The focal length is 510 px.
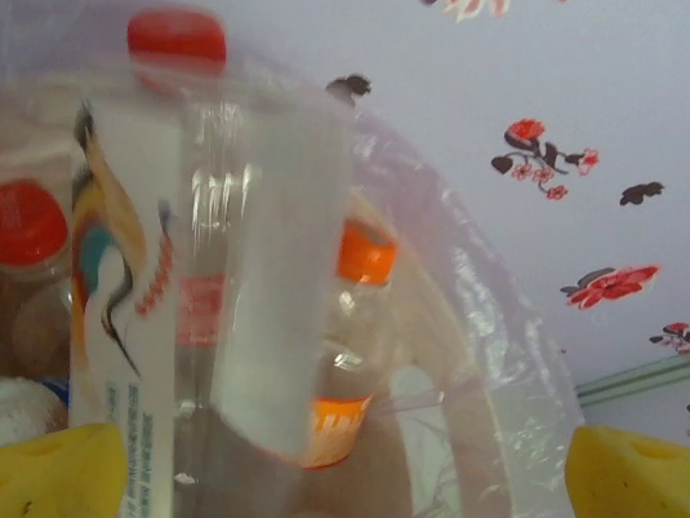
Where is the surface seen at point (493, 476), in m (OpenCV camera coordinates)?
(0.065, 0.095, 0.221)

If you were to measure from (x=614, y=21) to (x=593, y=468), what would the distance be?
41.1cm

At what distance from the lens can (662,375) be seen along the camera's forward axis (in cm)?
83.2

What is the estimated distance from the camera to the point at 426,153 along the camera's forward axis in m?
0.50

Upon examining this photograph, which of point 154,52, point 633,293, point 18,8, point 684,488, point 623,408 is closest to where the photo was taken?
point 684,488

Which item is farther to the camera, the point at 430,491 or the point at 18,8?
the point at 18,8

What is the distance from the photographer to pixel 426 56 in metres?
0.42

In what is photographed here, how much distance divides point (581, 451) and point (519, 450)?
0.493ft

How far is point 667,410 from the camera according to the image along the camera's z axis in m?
0.83

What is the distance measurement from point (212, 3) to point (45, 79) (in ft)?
0.88

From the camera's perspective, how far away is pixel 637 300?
2.280 ft

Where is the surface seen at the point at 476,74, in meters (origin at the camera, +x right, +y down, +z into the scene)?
(0.111, -0.156, 0.429)

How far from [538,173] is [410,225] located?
1.087ft

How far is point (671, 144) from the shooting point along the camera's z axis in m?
0.48

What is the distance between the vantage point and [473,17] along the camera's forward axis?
15.33 inches

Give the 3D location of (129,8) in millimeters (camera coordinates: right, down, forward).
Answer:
(-166, -193, 387)

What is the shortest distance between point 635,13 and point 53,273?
0.43 metres

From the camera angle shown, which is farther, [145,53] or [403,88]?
[403,88]

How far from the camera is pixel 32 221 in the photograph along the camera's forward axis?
189 mm

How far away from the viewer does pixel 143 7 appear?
0.39m

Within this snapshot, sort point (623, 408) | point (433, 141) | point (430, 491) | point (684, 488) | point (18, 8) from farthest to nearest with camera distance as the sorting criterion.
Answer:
point (623, 408)
point (433, 141)
point (18, 8)
point (430, 491)
point (684, 488)

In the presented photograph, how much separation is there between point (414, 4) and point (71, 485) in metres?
0.39
